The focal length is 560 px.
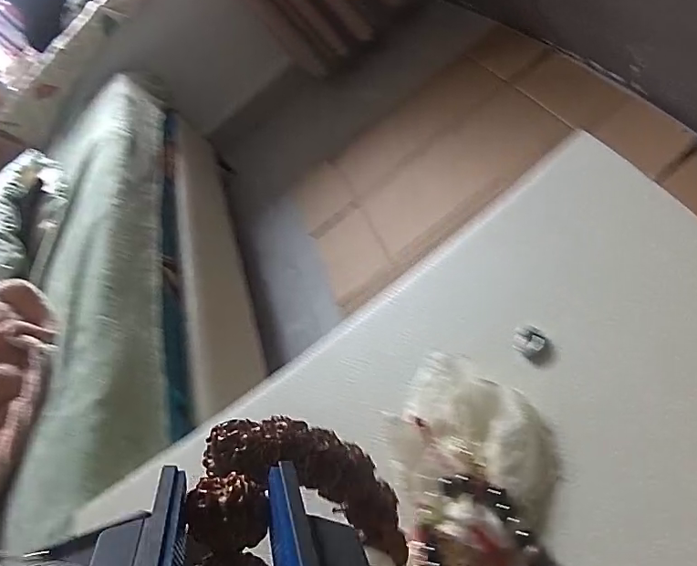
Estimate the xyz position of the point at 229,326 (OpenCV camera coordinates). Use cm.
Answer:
(-19.2, 7.0, 89.2)

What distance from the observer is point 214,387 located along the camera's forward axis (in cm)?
72.1

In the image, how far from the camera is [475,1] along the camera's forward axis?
4.278ft

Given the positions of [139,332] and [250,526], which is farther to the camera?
[139,332]

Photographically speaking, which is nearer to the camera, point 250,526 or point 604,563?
point 250,526

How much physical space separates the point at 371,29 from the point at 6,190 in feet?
3.64

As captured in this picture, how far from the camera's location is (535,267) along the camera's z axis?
267 mm

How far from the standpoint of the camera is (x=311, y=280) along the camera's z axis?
115.5 centimetres

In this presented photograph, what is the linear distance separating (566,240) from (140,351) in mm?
509

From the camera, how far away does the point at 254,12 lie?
4.624ft

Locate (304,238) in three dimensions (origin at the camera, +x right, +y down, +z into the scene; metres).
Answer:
(-0.098, -0.099, 1.260)

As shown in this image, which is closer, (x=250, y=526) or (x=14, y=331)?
(x=250, y=526)

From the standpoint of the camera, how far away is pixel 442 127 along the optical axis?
1.18 meters

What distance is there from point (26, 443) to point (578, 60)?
1161 millimetres

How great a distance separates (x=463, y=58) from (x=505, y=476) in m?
1.27

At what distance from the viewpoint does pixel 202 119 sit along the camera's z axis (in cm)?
171.5

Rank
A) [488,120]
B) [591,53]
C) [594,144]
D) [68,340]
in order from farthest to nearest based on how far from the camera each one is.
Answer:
[488,120] > [591,53] > [68,340] > [594,144]

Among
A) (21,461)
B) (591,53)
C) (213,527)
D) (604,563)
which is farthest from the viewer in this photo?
(591,53)

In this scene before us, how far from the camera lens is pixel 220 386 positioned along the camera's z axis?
2.405 feet

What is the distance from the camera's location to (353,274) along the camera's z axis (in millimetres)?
1090

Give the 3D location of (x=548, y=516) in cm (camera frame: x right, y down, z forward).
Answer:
(8.2, 8.6, 19.5)

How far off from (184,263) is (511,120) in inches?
27.02

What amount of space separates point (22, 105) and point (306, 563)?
183.6 centimetres
